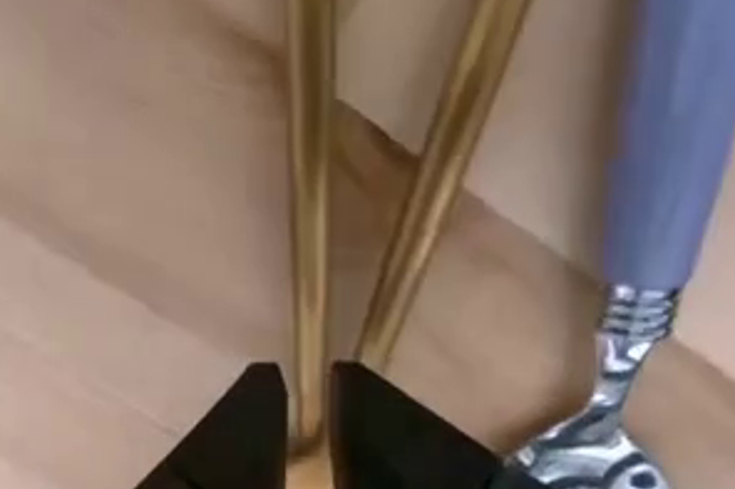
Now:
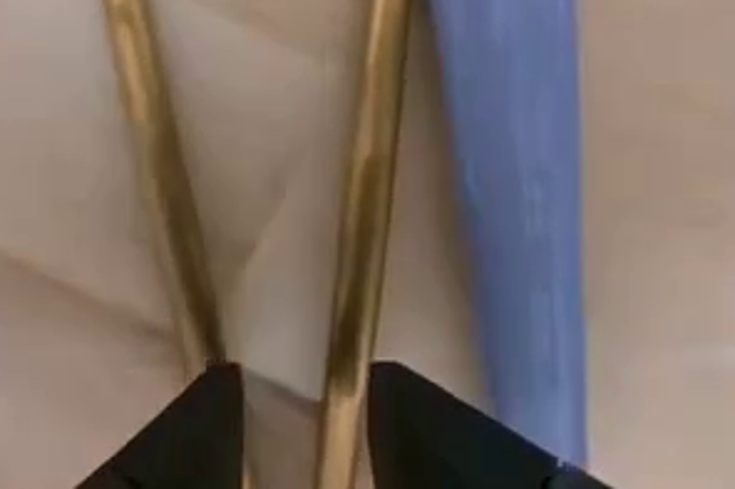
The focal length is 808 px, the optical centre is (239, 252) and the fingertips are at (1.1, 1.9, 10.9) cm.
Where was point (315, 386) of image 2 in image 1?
[417, 137]
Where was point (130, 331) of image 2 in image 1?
[227, 37]
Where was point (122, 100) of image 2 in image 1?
out of view
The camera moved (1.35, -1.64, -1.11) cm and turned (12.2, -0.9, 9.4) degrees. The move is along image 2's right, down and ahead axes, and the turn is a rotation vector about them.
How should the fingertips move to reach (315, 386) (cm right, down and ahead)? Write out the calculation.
Same point in image 1: (417, 137)
Lens distortion: small
With the camera's turn undone = (417, 137) rotated by (-12.2, 0.9, -9.4) degrees = (421, 281)
Disparity in x = 421 - 315 = 106 px
Pixels from centre = 421 - 239 = 182 px
Depth = (focal length * move right - pixels from centre * move ahead) / disparity = (808 * 1.35 - 182 * (-1.11)) / 106 = (1090.8 - (-202.02)) / 106 = 1292.82 / 106 = 12.2 cm
Right of the camera = (x - centre x) * depth / focal length = (315 - 239) * 12.2 / 808 = 1.1 cm
Down from the camera = (y - centre y) * depth / focal length = (386 - 252) * 12.2 / 808 = 2.0 cm
From the fingertips = (right, down, depth) - fingertips = (1.1, 2.0, 12.2) - (1.1, 1.9, 10.9) = (0.0, 0.1, 1.3) cm
If I closed now, would that point be between the fingertips? maybe
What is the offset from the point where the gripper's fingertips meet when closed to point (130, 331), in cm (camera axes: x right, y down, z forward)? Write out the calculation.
Same point in image 1: (227, 37)
Lens distortion: small
With the camera's turn undone = (227, 37) rotated by (-12.2, 0.9, -9.4) degrees = (220, 217)
Disparity in y = 217 - 331 = -114 px
Pixels from centre = 217 - 252 = -35 px
Depth = (focal length * move down - pixels from centre * move ahead) / disparity = (808 * (-1.64) - (-35) * (-1.11)) / (-114) = (-1325.12 - 38.85) / (-114) = -1363.97 / (-114) = 12.0 cm
Right of the camera = (x - centre x) * depth / focal length = (130 - 239) * 12.0 / 808 = -1.6 cm
Down from the camera = (y - centre y) * depth / focal length = (331 - 252) * 12.0 / 808 = 1.2 cm
From the fingertips = (right, down, depth) - fingertips = (-1.6, 1.2, 12.0) - (1.1, 1.9, 10.9) = (-2.7, -0.7, 1.1) cm
If I closed now, would that point be between the fingertips? maybe
